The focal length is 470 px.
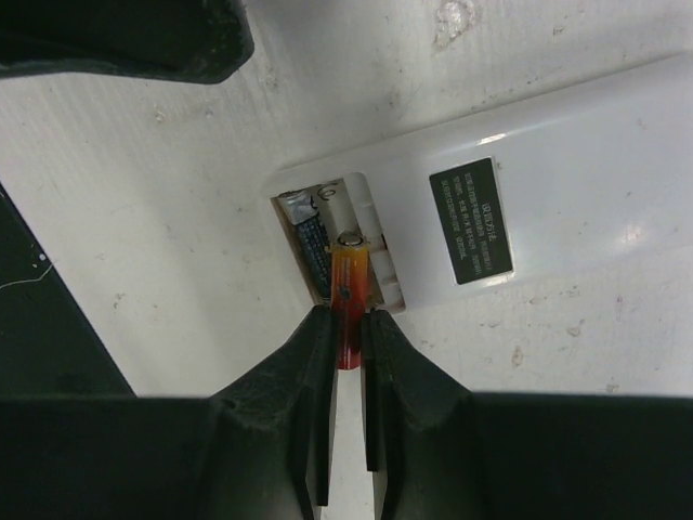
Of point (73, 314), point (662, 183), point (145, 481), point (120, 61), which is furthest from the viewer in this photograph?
point (73, 314)

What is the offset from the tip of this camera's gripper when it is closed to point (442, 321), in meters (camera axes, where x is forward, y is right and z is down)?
(0.024, 0.035, 0.005)

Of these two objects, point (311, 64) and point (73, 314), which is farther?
point (73, 314)

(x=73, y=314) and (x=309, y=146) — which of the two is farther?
(x=73, y=314)

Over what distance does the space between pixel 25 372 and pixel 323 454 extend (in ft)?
0.498

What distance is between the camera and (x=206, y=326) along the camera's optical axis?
17.9 cm

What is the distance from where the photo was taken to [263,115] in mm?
138

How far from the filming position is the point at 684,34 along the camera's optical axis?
122mm

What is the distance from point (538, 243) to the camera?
135mm

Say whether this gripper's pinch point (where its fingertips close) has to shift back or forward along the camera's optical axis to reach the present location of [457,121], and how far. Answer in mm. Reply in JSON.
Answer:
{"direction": "back", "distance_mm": 19}

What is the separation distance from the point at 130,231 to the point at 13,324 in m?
0.068

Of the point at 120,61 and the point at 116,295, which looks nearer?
the point at 120,61

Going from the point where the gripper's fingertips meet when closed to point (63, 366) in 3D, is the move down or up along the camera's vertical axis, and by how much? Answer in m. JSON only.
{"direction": "down", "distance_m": 0.025}

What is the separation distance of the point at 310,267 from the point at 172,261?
0.052 metres

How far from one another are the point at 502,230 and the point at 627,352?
0.090 meters

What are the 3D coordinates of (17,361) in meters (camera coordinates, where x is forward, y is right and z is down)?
(0.190, -0.132, 0.041)

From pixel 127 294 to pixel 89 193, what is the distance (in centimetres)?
3.9

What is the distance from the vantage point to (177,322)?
7.01 inches

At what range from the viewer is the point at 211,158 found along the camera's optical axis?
0.145 metres

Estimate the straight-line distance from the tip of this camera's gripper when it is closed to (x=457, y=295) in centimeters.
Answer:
3.5

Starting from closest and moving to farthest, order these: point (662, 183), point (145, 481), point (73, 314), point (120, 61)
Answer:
point (145, 481) < point (120, 61) < point (662, 183) < point (73, 314)

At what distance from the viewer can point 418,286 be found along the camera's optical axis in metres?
0.145

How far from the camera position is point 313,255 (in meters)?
0.144

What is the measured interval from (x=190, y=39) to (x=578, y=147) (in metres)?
0.098

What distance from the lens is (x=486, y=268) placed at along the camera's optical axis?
0.140m

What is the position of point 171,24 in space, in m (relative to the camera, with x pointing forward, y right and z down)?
(0.070, -0.026, -0.035)

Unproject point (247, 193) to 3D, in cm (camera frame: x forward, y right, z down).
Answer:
(15.0, -3.1, -2.1)
